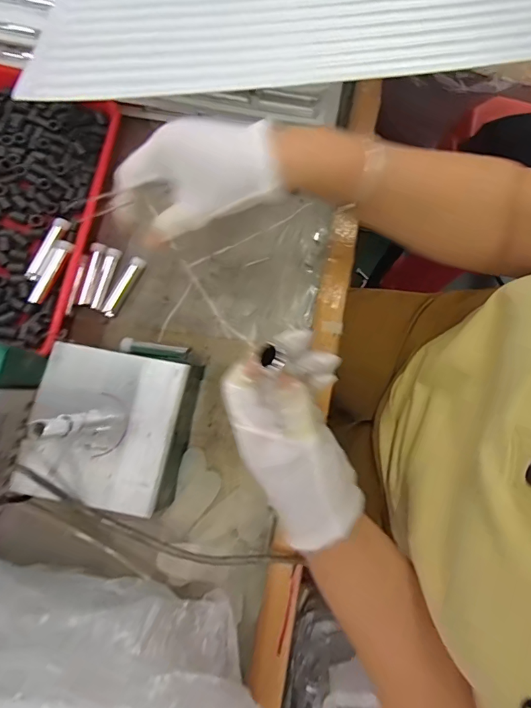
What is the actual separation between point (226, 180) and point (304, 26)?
0.631ft

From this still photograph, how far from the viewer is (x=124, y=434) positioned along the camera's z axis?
404 mm

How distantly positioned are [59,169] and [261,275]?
0.24 meters

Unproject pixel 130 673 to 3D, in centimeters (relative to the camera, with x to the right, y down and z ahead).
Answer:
(-7.2, 17.6, 30.1)

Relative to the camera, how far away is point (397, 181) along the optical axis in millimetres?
284

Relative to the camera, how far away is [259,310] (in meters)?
0.45

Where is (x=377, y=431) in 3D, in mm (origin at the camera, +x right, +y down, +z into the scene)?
(129, 82, 497)

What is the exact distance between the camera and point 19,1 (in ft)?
1.31

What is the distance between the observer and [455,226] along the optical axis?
295 millimetres

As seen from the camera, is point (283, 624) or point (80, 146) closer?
point (283, 624)

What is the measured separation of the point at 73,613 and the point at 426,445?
10.96 inches

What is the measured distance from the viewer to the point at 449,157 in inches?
11.76

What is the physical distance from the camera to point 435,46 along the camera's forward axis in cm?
29.6

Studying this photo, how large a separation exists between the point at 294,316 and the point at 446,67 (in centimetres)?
26.1

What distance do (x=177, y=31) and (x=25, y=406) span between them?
1.127 feet

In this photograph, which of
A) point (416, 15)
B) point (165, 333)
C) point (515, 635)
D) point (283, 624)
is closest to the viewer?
point (515, 635)

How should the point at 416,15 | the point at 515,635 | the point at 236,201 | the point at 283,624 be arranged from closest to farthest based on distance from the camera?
the point at 515,635 → the point at 236,201 → the point at 416,15 → the point at 283,624

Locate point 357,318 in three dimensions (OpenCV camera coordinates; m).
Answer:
(0.107, -0.044, 0.478)

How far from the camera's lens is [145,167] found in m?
0.28

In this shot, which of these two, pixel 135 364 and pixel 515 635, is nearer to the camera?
pixel 515 635

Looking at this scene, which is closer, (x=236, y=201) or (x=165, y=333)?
(x=236, y=201)

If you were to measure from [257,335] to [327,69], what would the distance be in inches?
9.90

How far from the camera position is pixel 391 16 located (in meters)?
0.32
